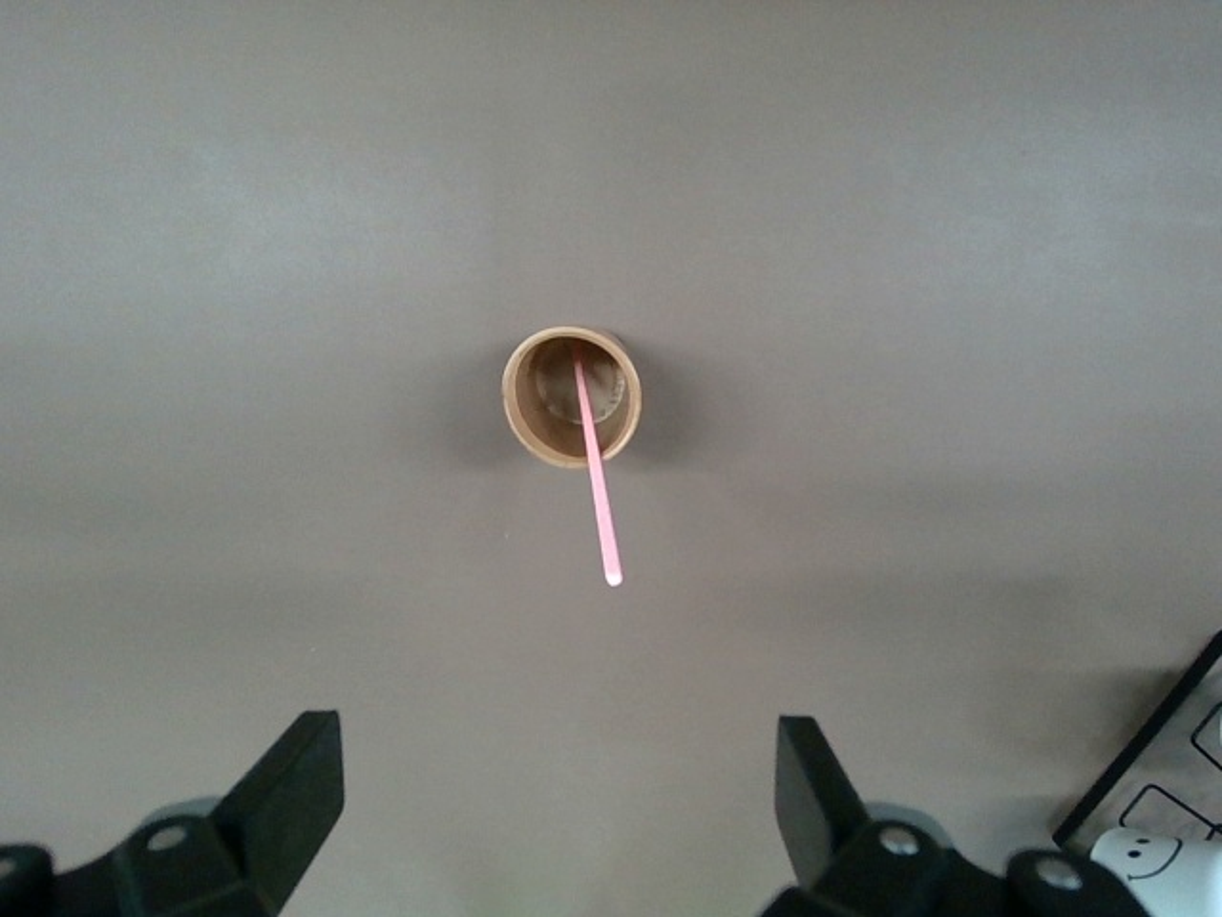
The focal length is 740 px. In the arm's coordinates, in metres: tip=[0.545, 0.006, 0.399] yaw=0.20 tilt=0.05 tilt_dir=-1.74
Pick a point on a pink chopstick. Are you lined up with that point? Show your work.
Pink chopstick: at (613, 572)
Spot straight below the gripper: (599, 500)
Error right in the picture ≈ 0.007 m
Error up in the picture ≈ -0.032 m
Picture right, in the arm's axes = (cos(yaw), sin(yaw)) = (cos(0.20), sin(0.20)) = (0.980, 0.199)
Picture up, in the arm's axes = (-sin(yaw), cos(yaw)) = (-0.199, 0.980)
Move = error right · picture right + error up · picture up = 0.007 · (0.980, 0.199) + (-0.032) · (-0.199, 0.980) = (0.013, -0.030) m
Goal = tip + move = (0.545, 0.006) + (0.013, -0.030) = (0.558, -0.024) m
Length of the move = √(0.013² + (-0.030)²) = 0.033 m
Lined up (within 0.02 m)? 0.033 ≥ 0.02, so no
